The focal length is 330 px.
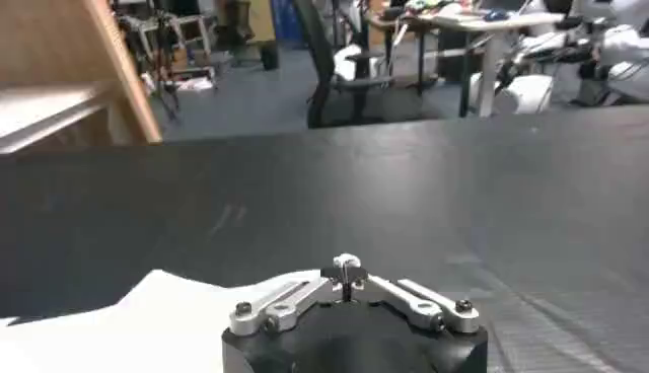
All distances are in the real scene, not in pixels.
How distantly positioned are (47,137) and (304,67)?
15.170 feet

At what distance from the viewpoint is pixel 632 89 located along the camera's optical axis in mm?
1377

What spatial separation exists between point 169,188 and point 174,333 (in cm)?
21.9

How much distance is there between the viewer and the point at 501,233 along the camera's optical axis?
0.870 ft

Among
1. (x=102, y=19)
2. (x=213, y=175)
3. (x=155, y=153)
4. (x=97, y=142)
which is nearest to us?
(x=213, y=175)

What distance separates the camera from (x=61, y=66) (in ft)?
4.058

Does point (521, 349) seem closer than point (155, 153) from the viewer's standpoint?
Yes

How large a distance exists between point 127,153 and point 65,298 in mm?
296

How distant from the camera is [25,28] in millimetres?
1161

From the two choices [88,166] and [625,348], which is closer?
[625,348]

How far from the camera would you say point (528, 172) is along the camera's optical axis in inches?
13.35

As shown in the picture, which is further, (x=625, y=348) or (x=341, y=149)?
(x=341, y=149)

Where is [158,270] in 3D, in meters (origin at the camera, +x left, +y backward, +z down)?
(0.137, -0.268, 0.065)

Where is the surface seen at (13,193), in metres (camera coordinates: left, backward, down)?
(0.401, -0.418, 0.003)

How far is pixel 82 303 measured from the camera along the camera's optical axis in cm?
24.5

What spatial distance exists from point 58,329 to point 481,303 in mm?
274

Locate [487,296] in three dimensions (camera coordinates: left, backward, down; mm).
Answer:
(-105, -215, 69)

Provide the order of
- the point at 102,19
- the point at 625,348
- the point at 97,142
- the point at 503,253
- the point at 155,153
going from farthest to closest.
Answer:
1. the point at 97,142
2. the point at 102,19
3. the point at 155,153
4. the point at 503,253
5. the point at 625,348

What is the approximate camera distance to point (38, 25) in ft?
3.820

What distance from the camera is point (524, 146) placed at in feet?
1.273

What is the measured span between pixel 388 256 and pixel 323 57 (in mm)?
1382

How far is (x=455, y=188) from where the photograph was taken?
32.8cm

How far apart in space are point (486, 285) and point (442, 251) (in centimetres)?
4.1
